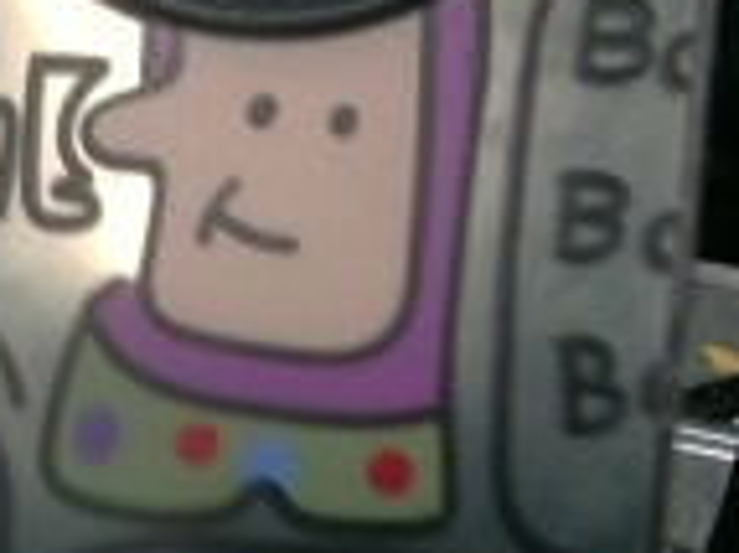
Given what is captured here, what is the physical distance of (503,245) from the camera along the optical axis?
10.1 cm

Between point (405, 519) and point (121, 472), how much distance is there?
0.02 meters

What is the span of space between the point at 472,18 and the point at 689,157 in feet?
0.07

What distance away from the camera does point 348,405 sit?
0.10 m

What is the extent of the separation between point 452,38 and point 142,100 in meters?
0.03

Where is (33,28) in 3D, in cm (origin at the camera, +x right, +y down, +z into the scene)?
(-3.0, -2.3, 9.9)

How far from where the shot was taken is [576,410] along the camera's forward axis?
10.0cm

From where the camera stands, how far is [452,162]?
10.2 cm

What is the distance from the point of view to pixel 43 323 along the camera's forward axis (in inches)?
3.75

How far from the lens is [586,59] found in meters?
0.10

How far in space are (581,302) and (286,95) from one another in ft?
0.10

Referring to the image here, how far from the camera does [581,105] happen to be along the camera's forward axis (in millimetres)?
104

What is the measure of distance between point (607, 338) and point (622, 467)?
11 mm

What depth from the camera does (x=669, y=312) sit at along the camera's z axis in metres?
0.10

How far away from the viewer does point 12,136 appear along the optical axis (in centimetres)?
9.7

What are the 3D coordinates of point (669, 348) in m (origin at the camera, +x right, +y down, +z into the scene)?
(0.024, 0.006, 0.102)

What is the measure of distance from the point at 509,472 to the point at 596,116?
0.03 m

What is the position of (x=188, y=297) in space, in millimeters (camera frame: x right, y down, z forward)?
(-16, 2, 97)
